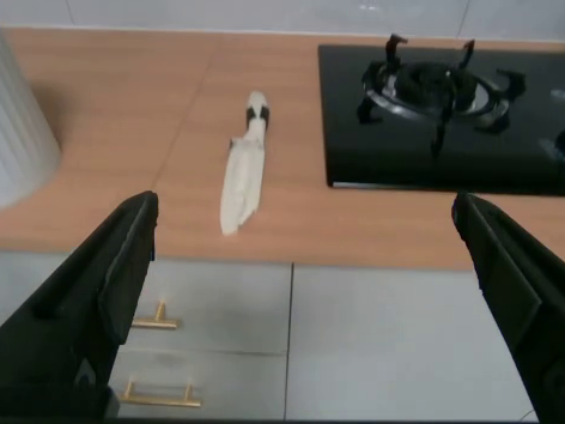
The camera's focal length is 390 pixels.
Prompt: Which is the more faraway one, pixel x=238, y=164 or pixel x=364, y=66? Tell me briefly.
Response: Pixel x=364, y=66 is deeper.

Prompt: Relative to the camera, is pixel x=281, y=228 nearer than pixel x=521, y=54? Write 1 for yes and 0 for no.
Response: 1

Prompt: Is it the case that pixel x=201, y=17 lies farther from the camera than pixel x=313, y=79? Write 1 for yes and 0 for no.
Response: 1

Prompt: How far is pixel x=335, y=30 from me, looking through this camera? [centimeters] Tell me briefly.
Response: About 82.8 cm.

